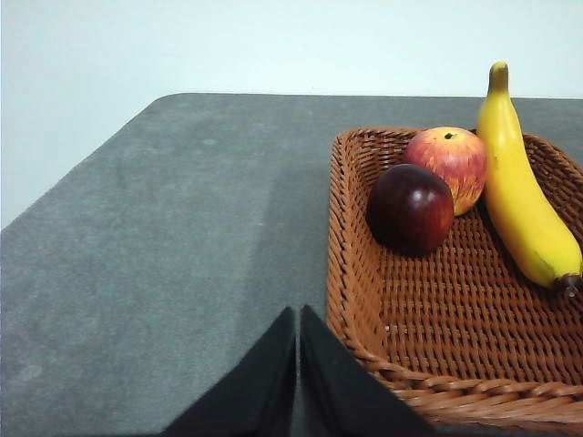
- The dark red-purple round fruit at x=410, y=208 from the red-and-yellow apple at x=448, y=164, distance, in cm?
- Approx. 6.3 centimetres
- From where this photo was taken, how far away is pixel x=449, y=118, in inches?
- Approx. 23.6 inches
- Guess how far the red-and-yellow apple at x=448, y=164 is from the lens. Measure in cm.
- Approx. 32.5 centimetres
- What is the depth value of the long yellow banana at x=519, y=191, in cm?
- Approx. 31.9 centimetres
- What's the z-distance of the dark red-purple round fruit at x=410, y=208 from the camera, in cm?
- Approx. 29.0 centimetres
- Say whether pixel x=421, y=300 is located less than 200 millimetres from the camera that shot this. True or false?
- False
